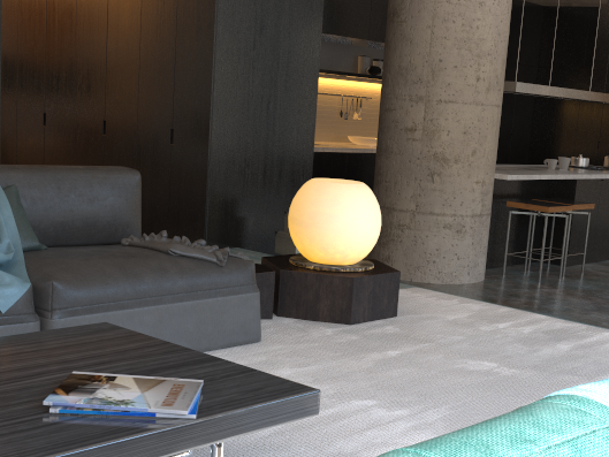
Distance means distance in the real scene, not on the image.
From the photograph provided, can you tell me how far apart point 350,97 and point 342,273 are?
28.0 ft

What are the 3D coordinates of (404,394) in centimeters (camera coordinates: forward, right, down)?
(371, 37, 61)

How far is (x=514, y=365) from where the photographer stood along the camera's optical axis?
421 cm

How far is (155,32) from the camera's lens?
7014 millimetres

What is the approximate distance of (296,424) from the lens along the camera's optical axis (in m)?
3.30

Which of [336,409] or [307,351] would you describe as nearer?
[336,409]

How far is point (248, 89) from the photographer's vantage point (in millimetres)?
6903

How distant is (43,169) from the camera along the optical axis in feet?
13.9

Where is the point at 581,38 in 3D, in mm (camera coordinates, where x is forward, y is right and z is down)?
(14023, 3834, -2628)

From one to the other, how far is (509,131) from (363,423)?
37.2 feet

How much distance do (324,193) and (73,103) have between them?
3.38 meters

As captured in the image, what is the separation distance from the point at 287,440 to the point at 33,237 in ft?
4.67

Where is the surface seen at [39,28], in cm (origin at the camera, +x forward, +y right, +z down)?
(792, -195, -148)

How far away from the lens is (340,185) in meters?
4.92

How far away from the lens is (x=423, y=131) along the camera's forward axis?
865 centimetres

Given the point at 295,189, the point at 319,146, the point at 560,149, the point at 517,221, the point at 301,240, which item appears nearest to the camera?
the point at 301,240

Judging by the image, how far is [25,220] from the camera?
4.00 meters

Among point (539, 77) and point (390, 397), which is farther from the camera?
point (539, 77)

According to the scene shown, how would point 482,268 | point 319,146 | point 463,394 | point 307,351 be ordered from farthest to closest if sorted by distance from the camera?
point 319,146
point 482,268
point 307,351
point 463,394

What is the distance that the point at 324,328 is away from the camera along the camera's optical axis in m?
4.70

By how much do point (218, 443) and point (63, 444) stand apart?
41 centimetres

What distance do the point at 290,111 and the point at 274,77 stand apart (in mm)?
280

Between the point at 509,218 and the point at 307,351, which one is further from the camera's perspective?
the point at 509,218
